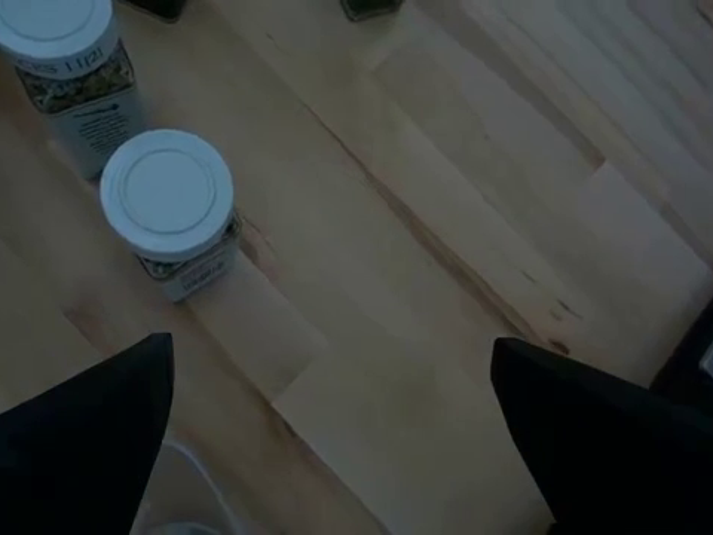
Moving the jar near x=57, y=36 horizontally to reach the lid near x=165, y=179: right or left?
right
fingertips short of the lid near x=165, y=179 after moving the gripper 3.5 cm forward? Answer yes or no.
yes
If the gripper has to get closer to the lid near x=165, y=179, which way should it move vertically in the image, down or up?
up
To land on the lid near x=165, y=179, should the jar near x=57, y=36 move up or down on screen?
down
